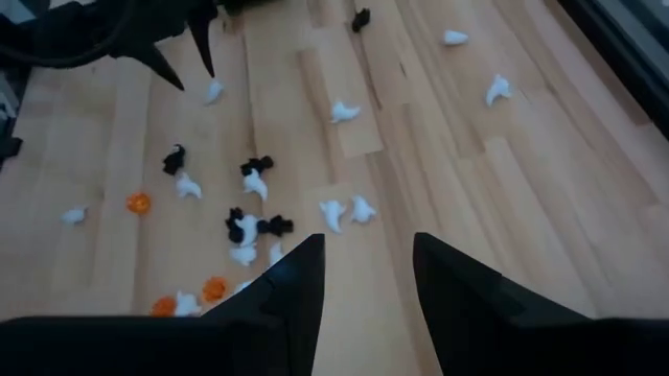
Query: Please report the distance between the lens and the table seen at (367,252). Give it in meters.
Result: I'd say 0.312 m.
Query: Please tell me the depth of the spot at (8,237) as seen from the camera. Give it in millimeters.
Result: 380 mm or so.
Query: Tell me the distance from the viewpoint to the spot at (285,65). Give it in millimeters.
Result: That's 429 mm.
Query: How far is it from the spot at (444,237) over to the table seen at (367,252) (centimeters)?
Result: Close to 7.1 cm.
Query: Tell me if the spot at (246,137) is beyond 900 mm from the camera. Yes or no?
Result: no
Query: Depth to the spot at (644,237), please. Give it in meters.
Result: I'd estimate 0.283 m.
